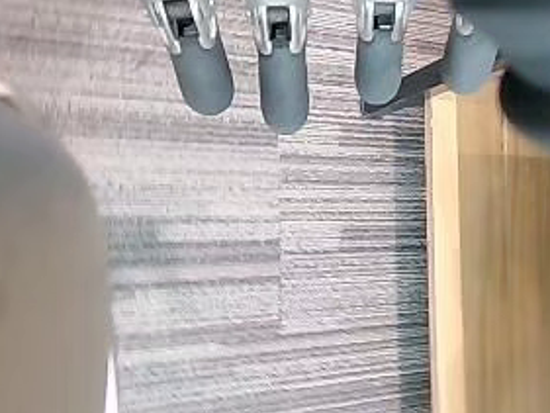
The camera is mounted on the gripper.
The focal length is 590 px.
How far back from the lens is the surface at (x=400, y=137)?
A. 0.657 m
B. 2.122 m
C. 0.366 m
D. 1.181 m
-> A
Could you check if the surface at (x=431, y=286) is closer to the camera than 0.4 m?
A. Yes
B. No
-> B
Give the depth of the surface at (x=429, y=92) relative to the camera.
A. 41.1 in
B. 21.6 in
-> B
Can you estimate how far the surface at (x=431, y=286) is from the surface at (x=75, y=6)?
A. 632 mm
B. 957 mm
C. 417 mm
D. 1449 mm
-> C
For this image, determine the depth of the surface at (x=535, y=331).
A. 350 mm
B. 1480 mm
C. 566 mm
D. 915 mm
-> C
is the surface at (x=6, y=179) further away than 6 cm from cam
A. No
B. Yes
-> B
